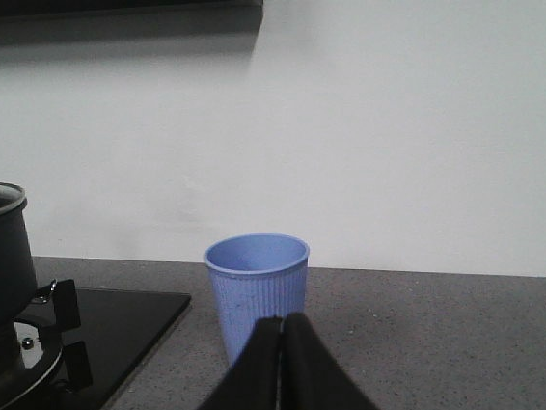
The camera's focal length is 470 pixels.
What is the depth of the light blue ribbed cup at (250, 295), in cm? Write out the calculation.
Physical span ≈ 6.8 cm
Endpoints: (217, 304), (305, 283)
Span in the image = √((305 − 217)² + (304 − 283)²) = 90 px
Depth = focal length × physical span ÷ span in the image = 470 × 6.8 ÷ 90 = 35.5 cm
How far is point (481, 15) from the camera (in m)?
0.471
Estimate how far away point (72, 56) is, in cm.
56.9
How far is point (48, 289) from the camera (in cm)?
42.4
